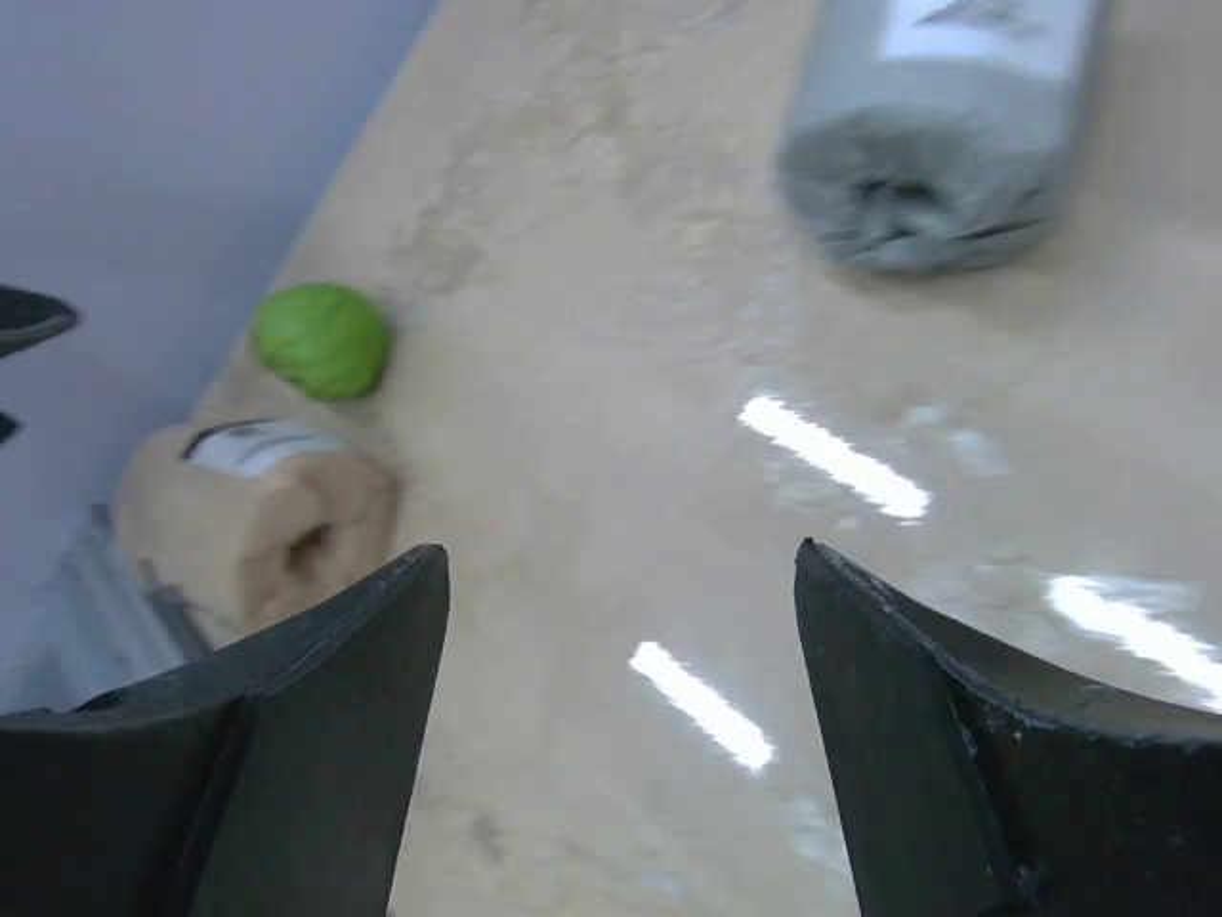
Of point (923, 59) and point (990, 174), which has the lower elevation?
point (990, 174)
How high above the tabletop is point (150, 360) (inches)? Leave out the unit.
1.0
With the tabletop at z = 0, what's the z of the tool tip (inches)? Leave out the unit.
7.5
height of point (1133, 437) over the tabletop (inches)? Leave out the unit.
0.0
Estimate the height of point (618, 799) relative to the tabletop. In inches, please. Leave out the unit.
0.0
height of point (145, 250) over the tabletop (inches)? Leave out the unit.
2.6
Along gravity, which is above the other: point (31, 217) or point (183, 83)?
point (31, 217)
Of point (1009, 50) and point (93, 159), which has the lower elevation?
point (1009, 50)
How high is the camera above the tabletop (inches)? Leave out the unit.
12.6
